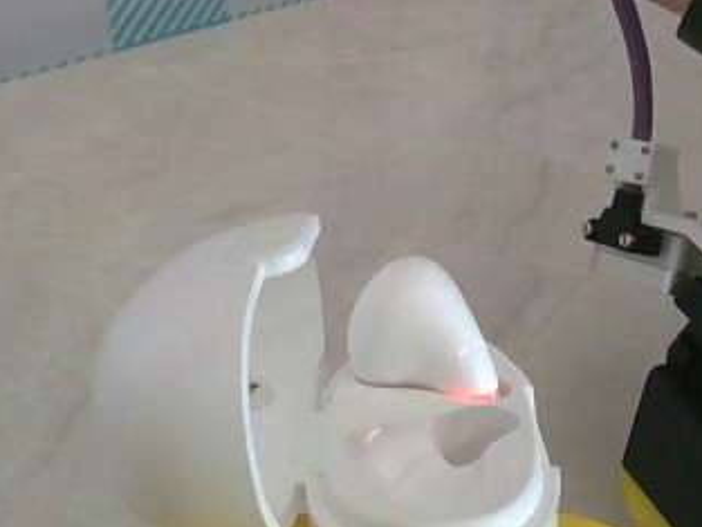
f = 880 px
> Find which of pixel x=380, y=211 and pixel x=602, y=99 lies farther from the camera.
Pixel x=602, y=99
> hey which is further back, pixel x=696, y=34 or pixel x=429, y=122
Pixel x=429, y=122
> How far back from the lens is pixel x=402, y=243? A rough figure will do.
44 cm
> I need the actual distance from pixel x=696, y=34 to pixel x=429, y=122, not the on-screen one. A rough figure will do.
29 cm
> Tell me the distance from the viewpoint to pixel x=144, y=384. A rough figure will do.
7 cm
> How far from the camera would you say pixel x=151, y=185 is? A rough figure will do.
47 cm
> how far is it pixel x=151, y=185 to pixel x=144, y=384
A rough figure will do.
42 cm
